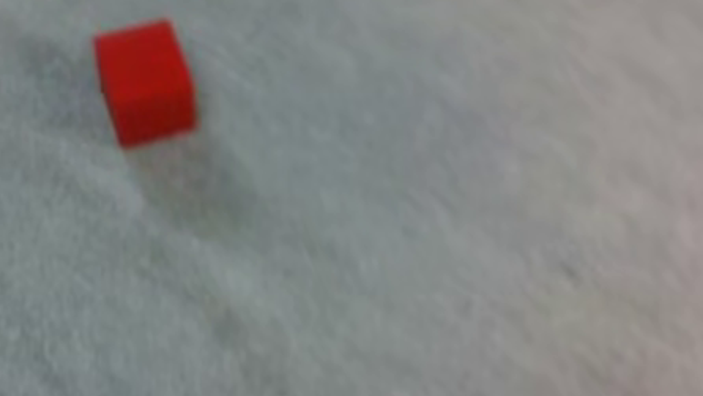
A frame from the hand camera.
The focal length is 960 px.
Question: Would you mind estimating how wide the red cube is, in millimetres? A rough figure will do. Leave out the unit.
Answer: 42

